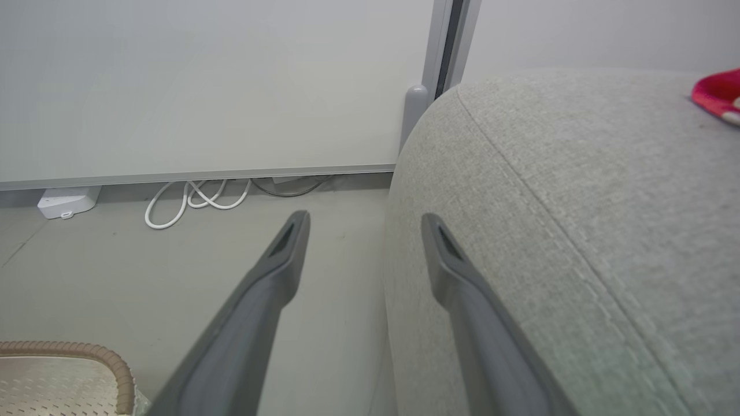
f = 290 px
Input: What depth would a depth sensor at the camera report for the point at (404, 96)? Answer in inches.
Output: 19.5
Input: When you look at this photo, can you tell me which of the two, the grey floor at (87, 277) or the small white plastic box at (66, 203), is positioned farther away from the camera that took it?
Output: small white plastic box
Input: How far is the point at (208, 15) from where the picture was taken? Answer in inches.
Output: 14.9
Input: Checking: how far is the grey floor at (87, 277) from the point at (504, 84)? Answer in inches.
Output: 25.5
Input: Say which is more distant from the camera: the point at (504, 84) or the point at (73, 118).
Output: point at (73, 118)
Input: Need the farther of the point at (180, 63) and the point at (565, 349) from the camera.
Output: point at (180, 63)
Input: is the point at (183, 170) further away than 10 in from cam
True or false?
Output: True.
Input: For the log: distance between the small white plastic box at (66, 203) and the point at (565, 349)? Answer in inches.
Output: 31.6
